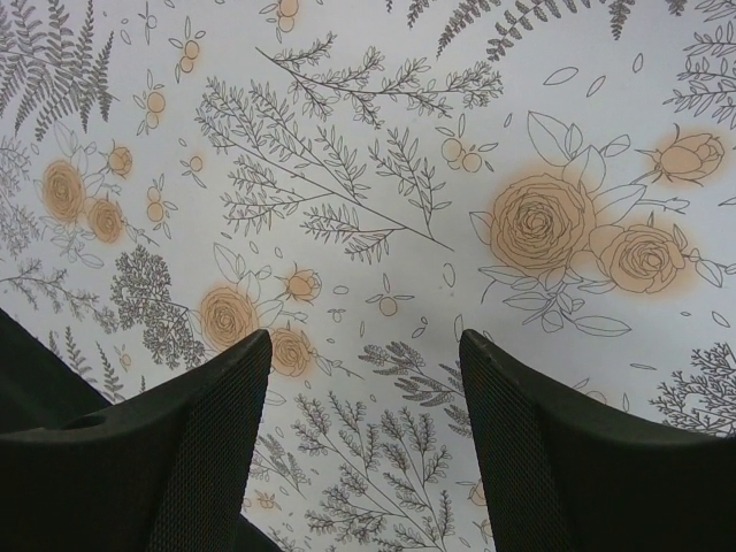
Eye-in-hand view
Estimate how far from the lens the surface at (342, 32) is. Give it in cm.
20.3
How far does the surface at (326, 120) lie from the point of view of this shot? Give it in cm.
21.3
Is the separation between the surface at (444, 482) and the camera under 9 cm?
No.
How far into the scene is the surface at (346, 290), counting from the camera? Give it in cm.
22.4
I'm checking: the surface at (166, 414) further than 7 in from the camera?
No.
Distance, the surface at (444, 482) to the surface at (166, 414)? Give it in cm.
17.6
